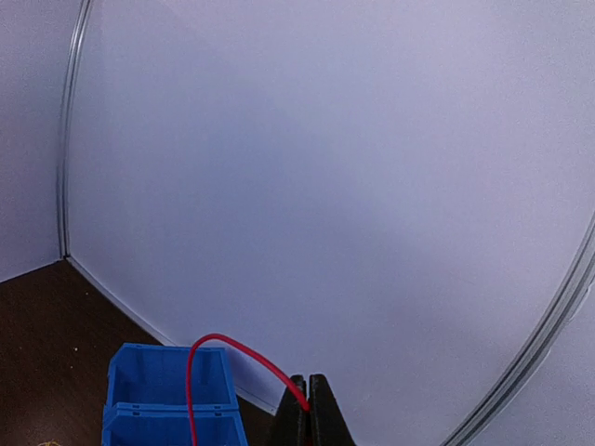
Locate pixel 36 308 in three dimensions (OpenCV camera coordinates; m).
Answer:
(-0.687, 0.228, 0.592)

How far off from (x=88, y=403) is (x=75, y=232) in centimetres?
56.3

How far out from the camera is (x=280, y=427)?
0.206ft

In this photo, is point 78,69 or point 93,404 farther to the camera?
point 78,69

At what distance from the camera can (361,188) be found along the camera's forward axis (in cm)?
44.3

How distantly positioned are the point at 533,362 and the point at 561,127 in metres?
0.344

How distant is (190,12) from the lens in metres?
0.483

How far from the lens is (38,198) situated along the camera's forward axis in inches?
28.18

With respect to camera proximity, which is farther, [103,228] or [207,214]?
[103,228]

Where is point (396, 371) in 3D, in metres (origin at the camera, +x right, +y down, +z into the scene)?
(0.163, 0.259, 0.486)

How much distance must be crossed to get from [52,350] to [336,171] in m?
0.716

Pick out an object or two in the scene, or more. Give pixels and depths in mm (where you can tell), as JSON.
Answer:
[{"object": "red cable", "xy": [241, 348]}, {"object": "bin", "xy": [167, 389], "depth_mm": 557}]

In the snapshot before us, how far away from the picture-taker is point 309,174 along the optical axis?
1.540ft

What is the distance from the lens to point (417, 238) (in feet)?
1.397

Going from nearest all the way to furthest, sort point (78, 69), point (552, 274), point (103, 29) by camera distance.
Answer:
1. point (552, 274)
2. point (103, 29)
3. point (78, 69)

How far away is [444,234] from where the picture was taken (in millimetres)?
408

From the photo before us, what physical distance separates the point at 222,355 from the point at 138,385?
202mm

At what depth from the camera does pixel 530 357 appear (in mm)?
362
